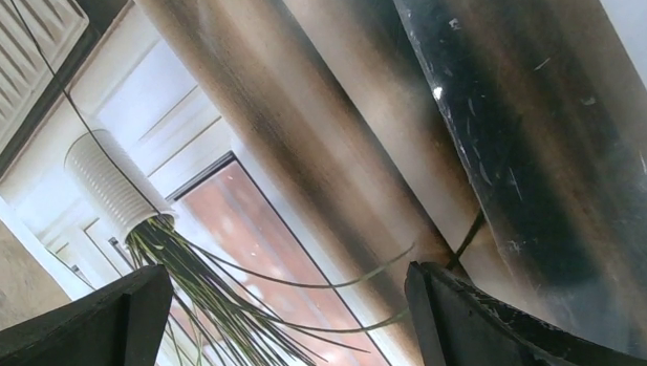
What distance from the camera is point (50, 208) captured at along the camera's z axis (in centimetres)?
22.7

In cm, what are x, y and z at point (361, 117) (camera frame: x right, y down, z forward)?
(1.1, -1.9, 13.5)

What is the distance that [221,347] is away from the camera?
22.1 centimetres

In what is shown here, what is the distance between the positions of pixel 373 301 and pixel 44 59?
162 mm

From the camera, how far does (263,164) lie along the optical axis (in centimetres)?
15.8

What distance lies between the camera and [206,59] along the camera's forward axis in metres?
0.148

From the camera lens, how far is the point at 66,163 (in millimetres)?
204

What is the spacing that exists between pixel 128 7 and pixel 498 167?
12.9 cm

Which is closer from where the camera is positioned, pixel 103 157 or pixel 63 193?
pixel 103 157

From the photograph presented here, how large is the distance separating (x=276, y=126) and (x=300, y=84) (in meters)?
0.018

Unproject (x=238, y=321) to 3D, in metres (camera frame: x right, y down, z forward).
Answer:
(-0.040, 0.064, 0.206)

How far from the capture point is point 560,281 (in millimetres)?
133

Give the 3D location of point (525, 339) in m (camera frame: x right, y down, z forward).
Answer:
(0.037, 0.029, 0.082)

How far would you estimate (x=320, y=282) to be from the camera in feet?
0.568

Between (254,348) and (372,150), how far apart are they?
124mm

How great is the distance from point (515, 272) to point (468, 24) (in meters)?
0.075

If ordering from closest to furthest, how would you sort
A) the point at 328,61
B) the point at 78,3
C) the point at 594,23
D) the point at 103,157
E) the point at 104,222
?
the point at 594,23, the point at 328,61, the point at 78,3, the point at 103,157, the point at 104,222

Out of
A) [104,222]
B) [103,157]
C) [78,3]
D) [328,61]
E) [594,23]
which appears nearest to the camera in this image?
[594,23]

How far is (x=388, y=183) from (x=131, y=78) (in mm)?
102

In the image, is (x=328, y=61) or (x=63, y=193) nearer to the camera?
(x=328, y=61)

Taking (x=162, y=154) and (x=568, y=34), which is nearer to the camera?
(x=568, y=34)

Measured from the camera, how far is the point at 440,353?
0.412 feet

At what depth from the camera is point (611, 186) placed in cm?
11.6
